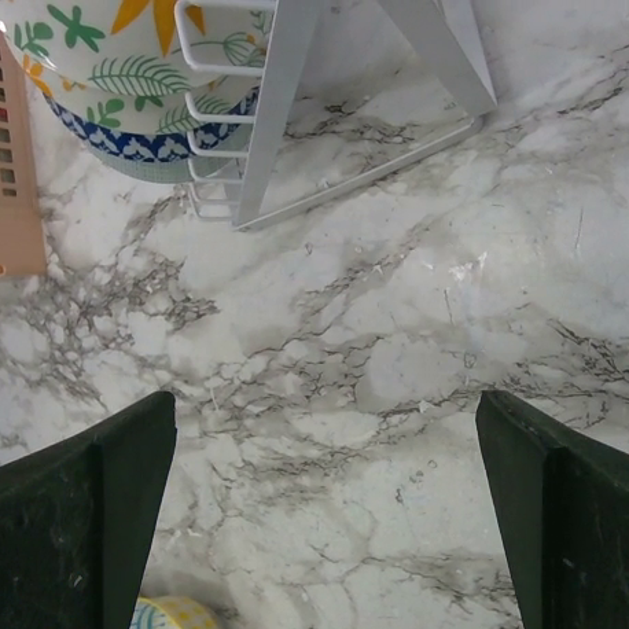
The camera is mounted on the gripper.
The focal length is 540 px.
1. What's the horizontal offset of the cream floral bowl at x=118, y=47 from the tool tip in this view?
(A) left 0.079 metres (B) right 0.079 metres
(A) left 0.079 metres
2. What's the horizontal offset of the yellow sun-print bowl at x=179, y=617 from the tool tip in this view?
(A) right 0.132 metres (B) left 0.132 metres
(B) left 0.132 metres
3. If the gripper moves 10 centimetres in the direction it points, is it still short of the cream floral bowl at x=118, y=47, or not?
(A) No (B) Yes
(B) Yes
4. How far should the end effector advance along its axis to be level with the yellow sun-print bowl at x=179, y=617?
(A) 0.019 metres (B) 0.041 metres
(A) 0.019 metres
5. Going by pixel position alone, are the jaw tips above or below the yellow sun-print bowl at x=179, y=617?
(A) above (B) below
(A) above
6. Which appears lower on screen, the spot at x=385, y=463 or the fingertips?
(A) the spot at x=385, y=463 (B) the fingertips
(A) the spot at x=385, y=463
